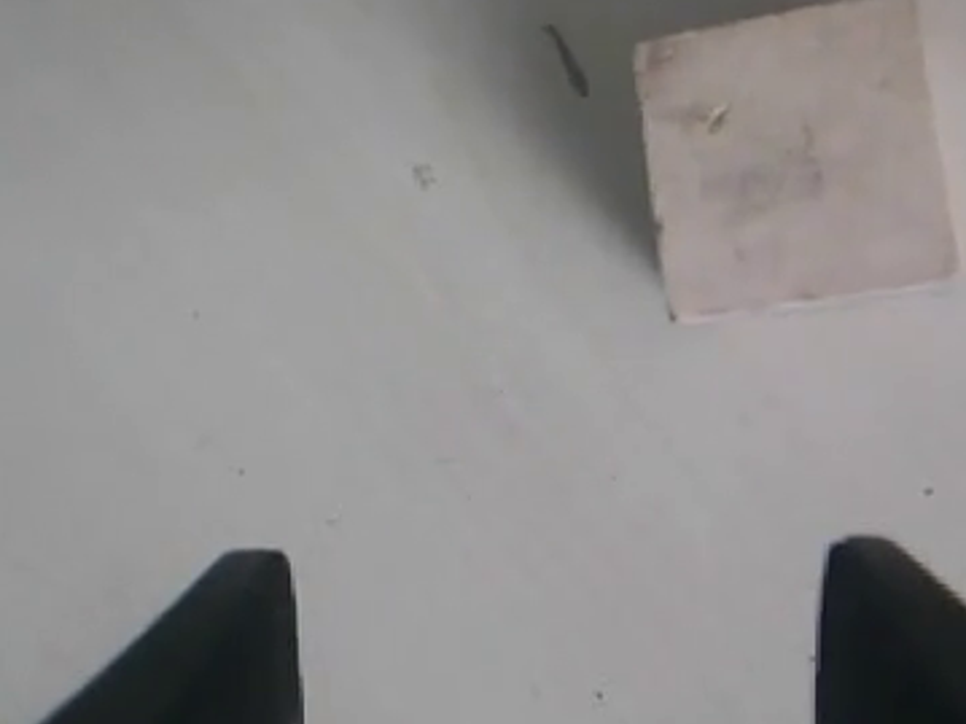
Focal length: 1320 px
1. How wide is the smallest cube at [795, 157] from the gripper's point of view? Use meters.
About 0.039m
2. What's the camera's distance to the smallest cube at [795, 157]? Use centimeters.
About 17.9cm
